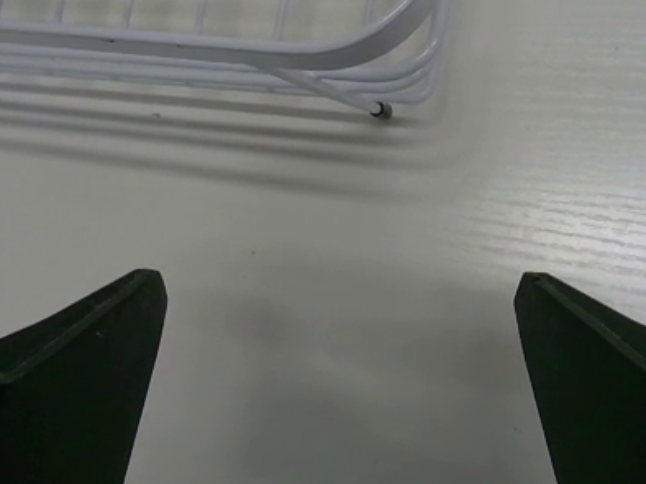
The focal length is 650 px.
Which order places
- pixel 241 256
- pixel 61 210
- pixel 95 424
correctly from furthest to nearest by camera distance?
pixel 61 210 > pixel 241 256 > pixel 95 424

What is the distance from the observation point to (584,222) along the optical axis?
0.19 metres

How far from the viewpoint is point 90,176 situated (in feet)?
0.82

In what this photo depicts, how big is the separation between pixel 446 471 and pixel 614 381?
0.381ft

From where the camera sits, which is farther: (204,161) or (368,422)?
(204,161)

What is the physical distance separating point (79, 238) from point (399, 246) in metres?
0.12

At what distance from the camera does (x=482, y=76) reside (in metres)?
0.21

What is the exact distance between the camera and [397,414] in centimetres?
20.8

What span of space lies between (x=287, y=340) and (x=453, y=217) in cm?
6.9

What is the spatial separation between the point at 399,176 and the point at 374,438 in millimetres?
85

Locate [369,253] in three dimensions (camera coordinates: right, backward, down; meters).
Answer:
(0.016, -0.215, 0.004)

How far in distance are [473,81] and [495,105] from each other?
0.45 inches

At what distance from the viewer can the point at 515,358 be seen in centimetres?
19.8

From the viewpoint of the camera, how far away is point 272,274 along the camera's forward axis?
0.23 meters

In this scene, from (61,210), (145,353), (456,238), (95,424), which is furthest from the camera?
(61,210)

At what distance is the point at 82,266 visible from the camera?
0.25 metres

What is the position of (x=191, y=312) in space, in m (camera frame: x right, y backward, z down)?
(-0.047, -0.233, 0.025)

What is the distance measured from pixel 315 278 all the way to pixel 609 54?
0.12 meters

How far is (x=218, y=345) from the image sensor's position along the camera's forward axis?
0.23 metres

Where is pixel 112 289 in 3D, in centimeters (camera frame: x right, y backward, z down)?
(-4.2, -13.0, 0.9)

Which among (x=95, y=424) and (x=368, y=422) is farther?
(x=368, y=422)

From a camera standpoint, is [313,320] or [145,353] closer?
[145,353]

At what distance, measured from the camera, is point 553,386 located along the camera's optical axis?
0.12 meters
